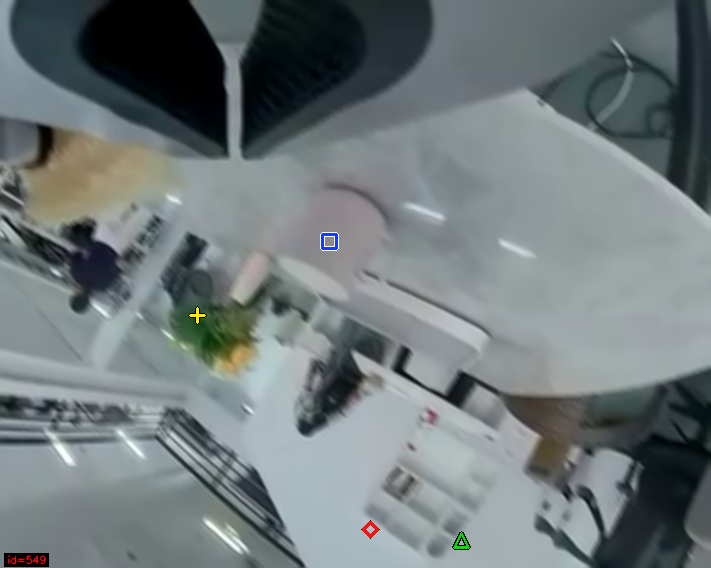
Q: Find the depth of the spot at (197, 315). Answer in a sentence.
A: The camera sees the spot at (197, 315) at a depth of 0.634 m.
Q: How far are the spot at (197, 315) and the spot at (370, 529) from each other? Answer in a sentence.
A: The distance separating the spot at (197, 315) and the spot at (370, 529) is roughly 3.420 m.
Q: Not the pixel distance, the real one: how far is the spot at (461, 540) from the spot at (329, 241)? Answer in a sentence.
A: The direct distance between the spot at (461, 540) and the spot at (329, 241) works out to 3.784 m.
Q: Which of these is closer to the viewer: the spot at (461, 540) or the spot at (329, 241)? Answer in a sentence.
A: Between the spot at (461, 540) and the spot at (329, 241), the one that comes first in depth is the spot at (329, 241).
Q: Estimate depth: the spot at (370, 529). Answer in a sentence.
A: The depth at the spot at (370, 529) is 2.985 m.
